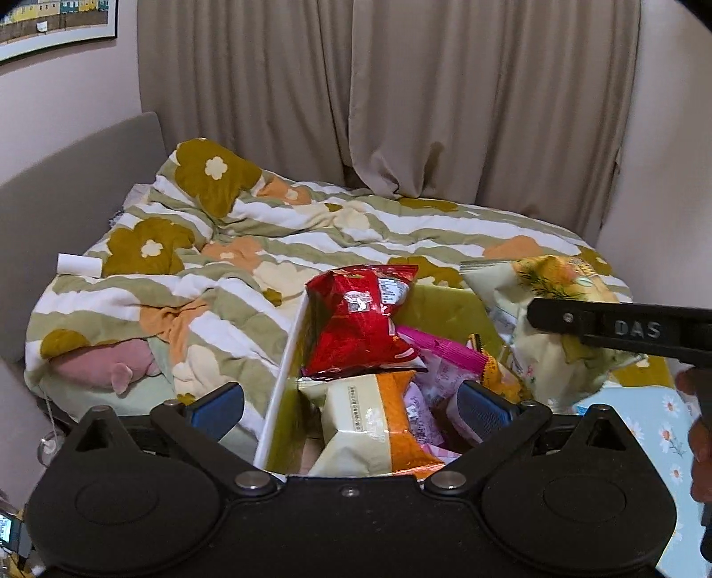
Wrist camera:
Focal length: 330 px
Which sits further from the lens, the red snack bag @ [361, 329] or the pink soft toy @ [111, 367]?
The pink soft toy is deeper.
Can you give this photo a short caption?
A box of colourful packets sits in front of a bed with flowery, striped bedding.
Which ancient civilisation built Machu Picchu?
The Inca
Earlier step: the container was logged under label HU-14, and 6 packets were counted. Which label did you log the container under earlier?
The container was logged under label HU-14.
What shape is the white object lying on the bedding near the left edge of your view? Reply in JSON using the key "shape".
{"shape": "cylindrical"}
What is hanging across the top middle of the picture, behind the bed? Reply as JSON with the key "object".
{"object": "curtains"}
